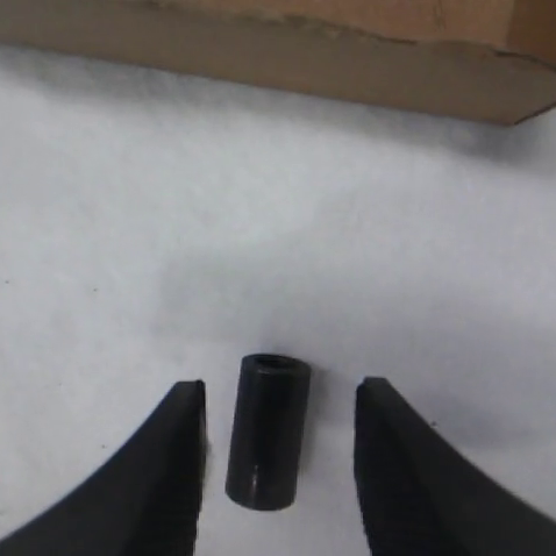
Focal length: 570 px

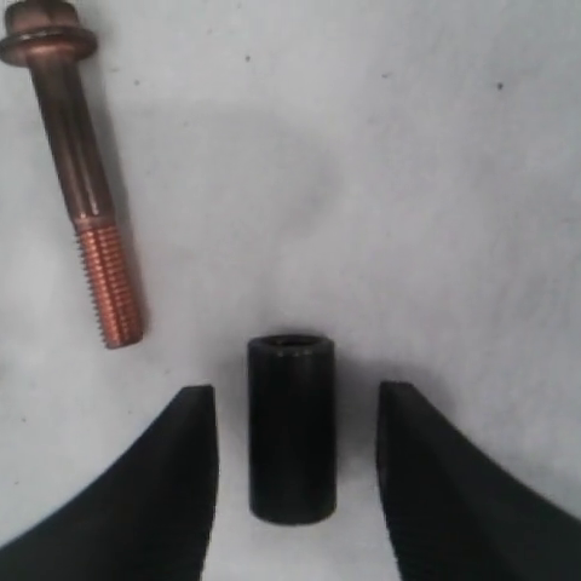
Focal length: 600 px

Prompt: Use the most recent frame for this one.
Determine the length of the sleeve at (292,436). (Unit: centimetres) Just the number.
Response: 3.7

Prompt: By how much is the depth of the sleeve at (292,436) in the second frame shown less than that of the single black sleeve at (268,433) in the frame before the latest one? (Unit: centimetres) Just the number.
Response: 2.5

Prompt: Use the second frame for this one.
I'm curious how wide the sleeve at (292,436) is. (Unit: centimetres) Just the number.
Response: 1.8

